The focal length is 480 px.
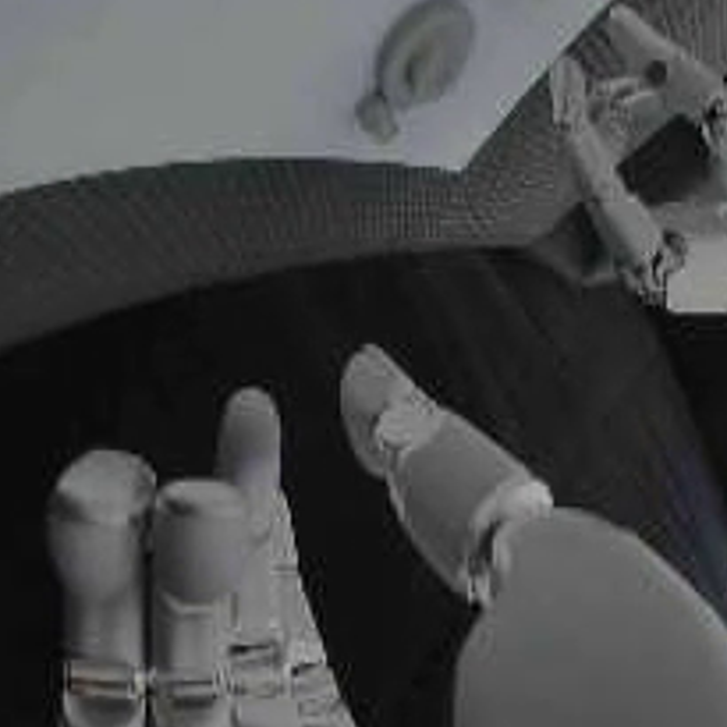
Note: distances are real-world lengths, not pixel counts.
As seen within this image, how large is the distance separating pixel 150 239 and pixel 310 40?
119mm

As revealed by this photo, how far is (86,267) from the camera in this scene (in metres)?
0.241

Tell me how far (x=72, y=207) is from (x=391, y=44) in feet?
0.552

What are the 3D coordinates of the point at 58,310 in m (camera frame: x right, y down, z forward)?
(-0.168, -0.034, 0.246)

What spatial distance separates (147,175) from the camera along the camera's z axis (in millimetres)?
227

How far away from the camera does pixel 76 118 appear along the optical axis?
0.174 m

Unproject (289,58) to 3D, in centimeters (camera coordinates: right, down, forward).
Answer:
(-3.6, -12.0, 22.5)

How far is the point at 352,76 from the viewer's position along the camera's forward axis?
26.0 cm

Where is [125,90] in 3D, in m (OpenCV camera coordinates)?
(-0.094, -0.094, 0.181)

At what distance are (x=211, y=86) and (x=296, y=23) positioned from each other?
43 millimetres

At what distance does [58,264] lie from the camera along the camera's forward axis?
225 mm

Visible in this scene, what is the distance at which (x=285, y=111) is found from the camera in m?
0.253

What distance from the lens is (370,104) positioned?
0.279m

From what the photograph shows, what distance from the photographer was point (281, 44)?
21.5 centimetres

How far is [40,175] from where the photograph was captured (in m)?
0.180
